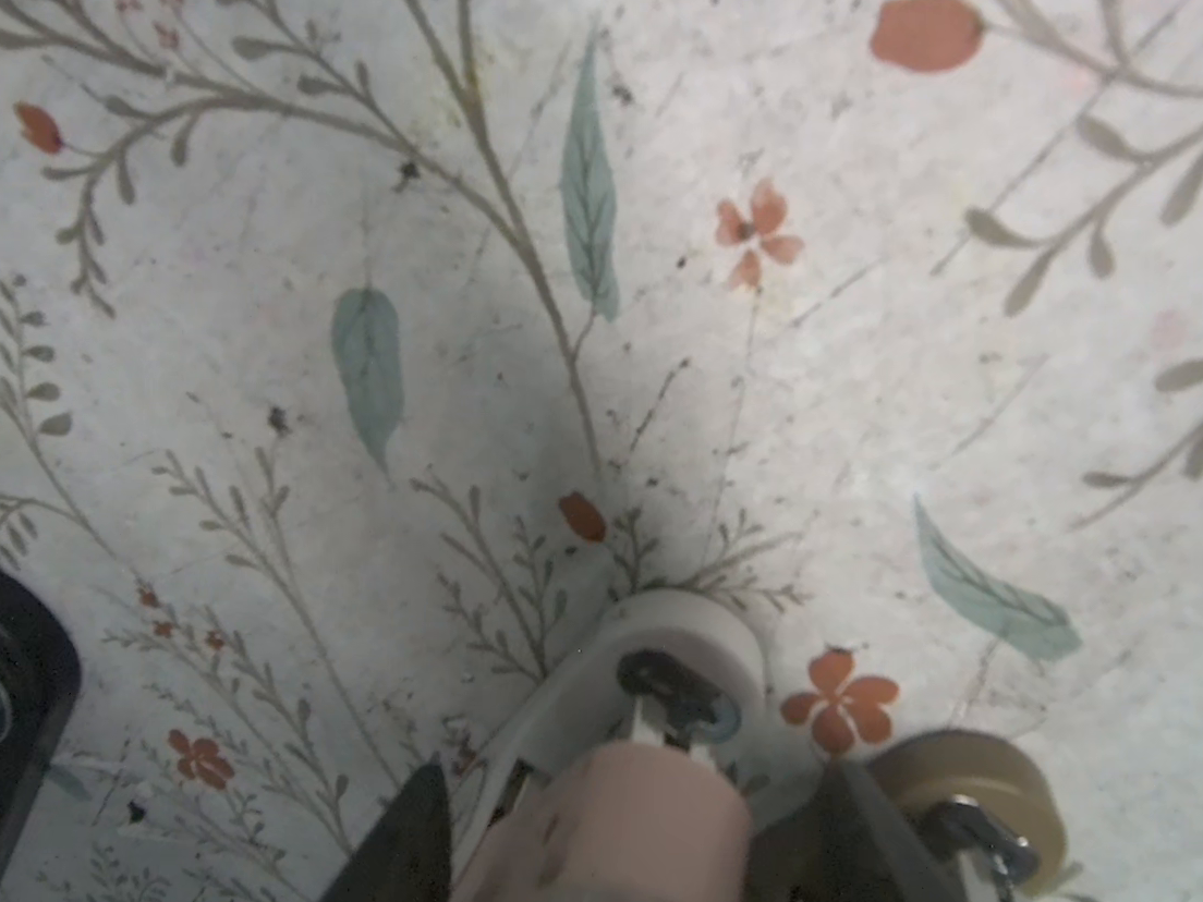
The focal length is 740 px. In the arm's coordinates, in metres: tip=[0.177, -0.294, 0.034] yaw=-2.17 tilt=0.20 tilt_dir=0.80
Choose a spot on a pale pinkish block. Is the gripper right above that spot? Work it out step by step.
Pale pinkish block: at (603, 864)
Spot straight below the gripper: (626, 811)
Offset right in the image ~ 0.000 m
Offset up in the image ~ 0.012 m (as if seen from straight overhead; perspective puts the point's pixel below the landing spot)
Image right, in the arm's axes = (cos(yaw), sin(yaw)) = (cos(-2.17), sin(-2.17)) = (-0.564, -0.826)
Image up, in the arm's axes = (-sin(yaw), cos(yaw)) = (0.826, -0.564)
Move = offset right * image right + offset up * image up = 0.000 * (-0.564, -0.826) + 0.012 * (0.826, -0.564) = (0.010, -0.007) m
Goal = tip + move = (0.177, -0.294) + (0.010, -0.007) = (0.187, -0.301) m
Length of the move = sqrt(0.010**2 + (-0.007)**2) = 0.012 m
Lined up (within 0.02 m)? 0.012 < 0.02, so yes
